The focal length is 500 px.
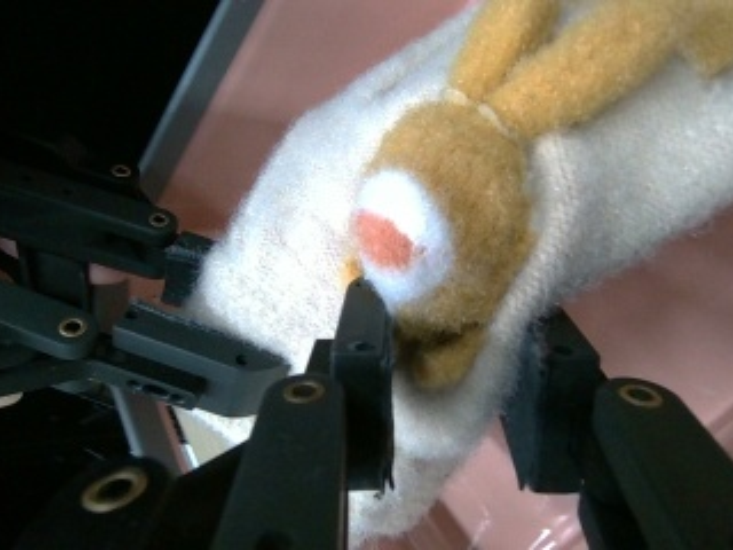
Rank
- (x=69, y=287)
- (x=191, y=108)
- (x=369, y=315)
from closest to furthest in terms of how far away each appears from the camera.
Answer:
(x=369, y=315), (x=69, y=287), (x=191, y=108)

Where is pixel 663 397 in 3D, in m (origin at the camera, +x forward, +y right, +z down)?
(0.065, 0.040, 0.017)

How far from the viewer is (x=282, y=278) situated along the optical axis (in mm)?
124

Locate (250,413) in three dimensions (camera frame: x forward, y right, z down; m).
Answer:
(0.123, -0.028, 0.034)

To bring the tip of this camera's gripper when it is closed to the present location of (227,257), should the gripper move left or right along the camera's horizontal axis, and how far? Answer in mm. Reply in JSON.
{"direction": "left", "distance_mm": 50}

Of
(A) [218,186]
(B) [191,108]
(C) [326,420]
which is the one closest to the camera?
(C) [326,420]

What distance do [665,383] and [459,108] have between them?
11.0 cm

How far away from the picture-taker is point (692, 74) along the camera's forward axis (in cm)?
8.6

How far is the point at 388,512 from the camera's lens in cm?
12.7

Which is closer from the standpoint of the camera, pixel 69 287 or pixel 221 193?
pixel 69 287

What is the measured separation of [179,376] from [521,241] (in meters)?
0.082

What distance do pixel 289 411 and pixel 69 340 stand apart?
0.217 ft

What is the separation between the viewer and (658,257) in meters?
0.151

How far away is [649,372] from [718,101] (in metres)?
0.089

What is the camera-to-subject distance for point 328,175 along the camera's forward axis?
0.387 ft

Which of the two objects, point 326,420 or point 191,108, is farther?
point 191,108

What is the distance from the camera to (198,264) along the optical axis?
0.448 ft

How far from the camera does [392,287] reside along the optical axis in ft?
0.297

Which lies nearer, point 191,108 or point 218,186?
point 191,108

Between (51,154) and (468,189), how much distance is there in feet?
0.395

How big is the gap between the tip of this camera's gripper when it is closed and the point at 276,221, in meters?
0.045

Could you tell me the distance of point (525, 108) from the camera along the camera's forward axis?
0.307 ft

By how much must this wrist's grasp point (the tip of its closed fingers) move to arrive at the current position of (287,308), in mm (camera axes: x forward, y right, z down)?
(13, -34, 0)

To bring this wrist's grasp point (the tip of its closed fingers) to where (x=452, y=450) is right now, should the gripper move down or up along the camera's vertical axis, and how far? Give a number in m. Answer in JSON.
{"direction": "down", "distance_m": 0.026}

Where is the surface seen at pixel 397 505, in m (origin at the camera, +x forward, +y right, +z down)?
(0.125, 0.008, 0.058)

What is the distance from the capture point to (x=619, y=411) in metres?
0.063

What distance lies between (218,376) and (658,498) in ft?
0.303
